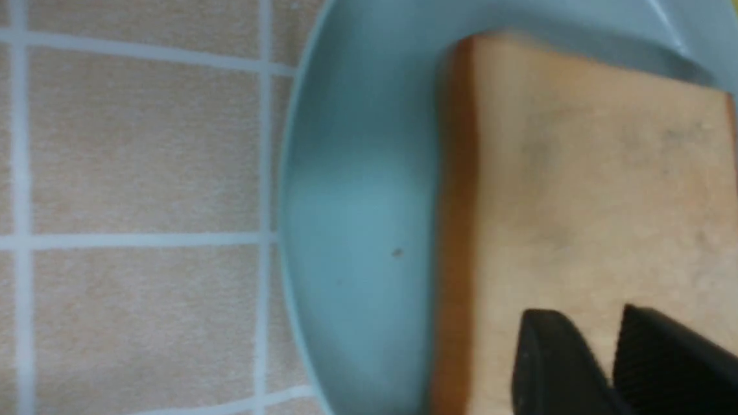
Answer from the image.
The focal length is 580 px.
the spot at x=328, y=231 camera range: 152mm
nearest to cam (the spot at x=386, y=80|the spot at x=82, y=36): the spot at x=82, y=36
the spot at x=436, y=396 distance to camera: 153mm
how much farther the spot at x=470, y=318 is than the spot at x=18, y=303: 31mm
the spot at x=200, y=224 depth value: 135mm
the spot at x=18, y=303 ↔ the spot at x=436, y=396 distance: 99mm
